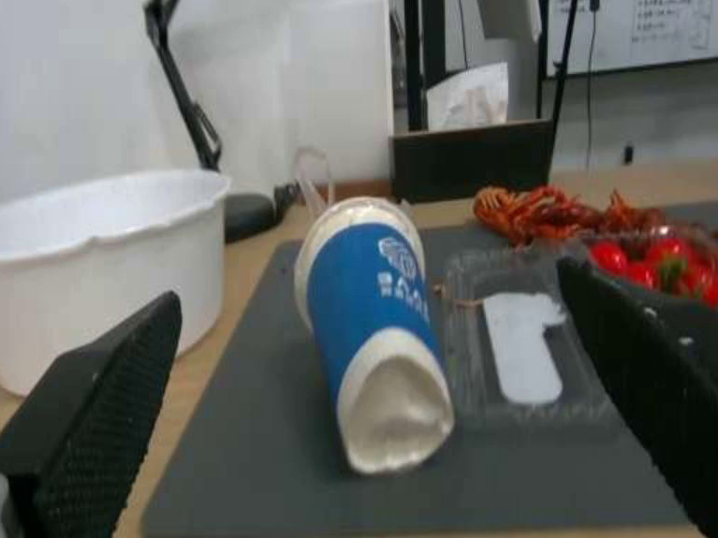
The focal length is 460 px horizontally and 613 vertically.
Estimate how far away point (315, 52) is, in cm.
73.1
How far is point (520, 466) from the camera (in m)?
0.233
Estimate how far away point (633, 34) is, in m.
2.380
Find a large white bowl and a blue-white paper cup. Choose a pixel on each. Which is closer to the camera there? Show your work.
Large white bowl: at (46, 268), depth ≈ 29.3 cm
Blue-white paper cup: at (361, 294), depth ≈ 24.8 cm
Comparison: 24.8 < 29.3
Answer: blue-white paper cup
